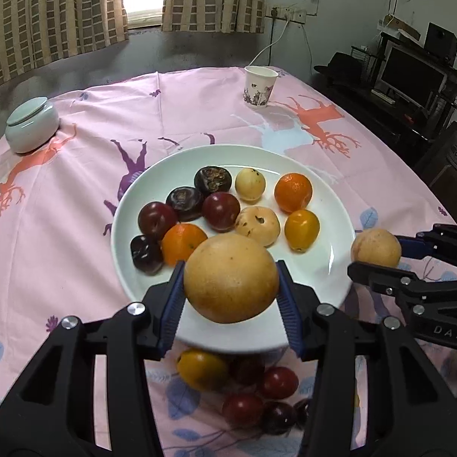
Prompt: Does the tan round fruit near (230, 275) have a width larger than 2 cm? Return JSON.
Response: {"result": true}

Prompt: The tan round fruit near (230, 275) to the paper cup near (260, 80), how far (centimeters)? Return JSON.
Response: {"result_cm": 42.6}

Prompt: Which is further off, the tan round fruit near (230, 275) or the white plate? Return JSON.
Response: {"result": "white plate"}

